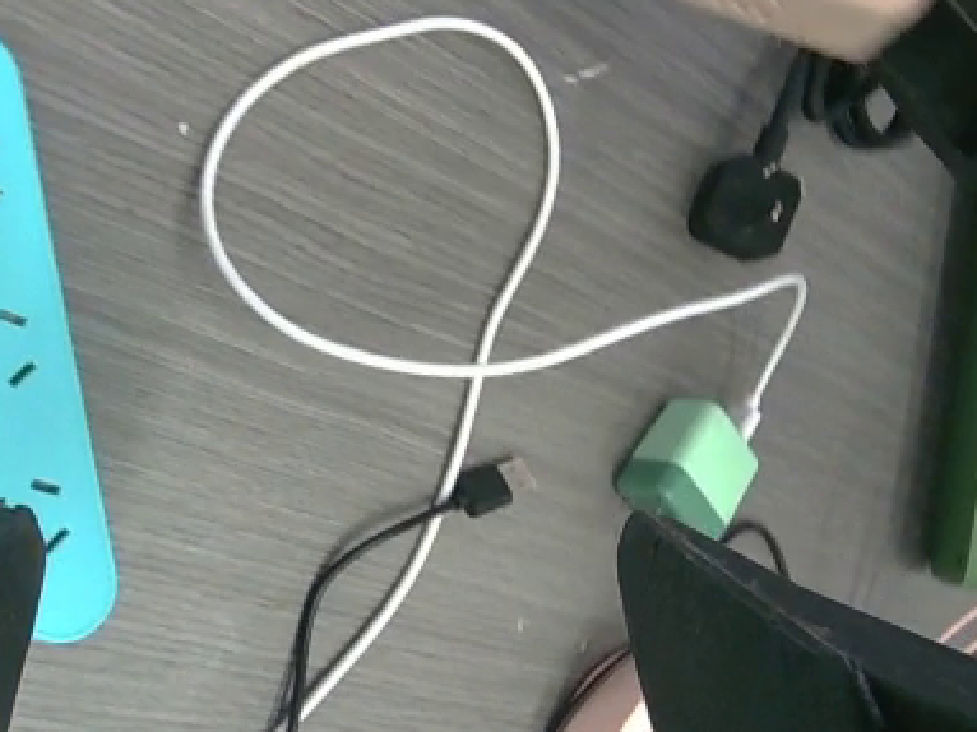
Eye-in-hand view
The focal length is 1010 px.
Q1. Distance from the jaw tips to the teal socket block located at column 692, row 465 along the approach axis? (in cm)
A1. Roughly 13.4 centimeters.

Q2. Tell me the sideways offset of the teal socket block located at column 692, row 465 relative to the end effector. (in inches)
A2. Best guess: 5.1 inches right.

